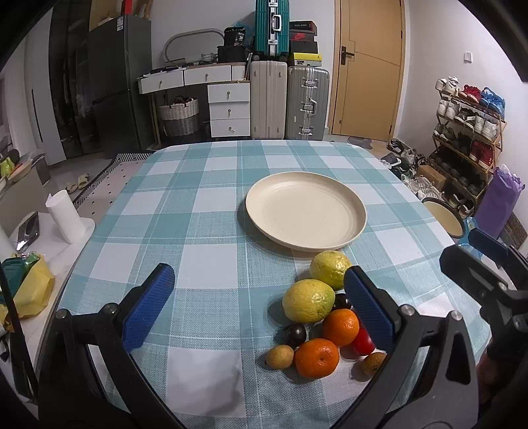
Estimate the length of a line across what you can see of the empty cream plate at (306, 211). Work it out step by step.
Real size ≈ 19.6 cm
Edges: (245, 197), (365, 225)
Apparent size = √((365 − 245)² + (225 − 197)²) = 123 px
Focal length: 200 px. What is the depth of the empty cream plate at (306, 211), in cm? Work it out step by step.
Distance from the camera = focal length × real size / apparent size = 200 × 19.6 / 123 = 31.9 cm
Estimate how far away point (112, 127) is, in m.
1.507
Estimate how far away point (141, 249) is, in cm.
26.4
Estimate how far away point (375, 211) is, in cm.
34.3
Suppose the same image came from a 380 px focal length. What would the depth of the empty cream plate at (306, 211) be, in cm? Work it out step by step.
Distance from the camera = focal length × real size / apparent size = 380 × 19.6 / 123 = 60.6 cm
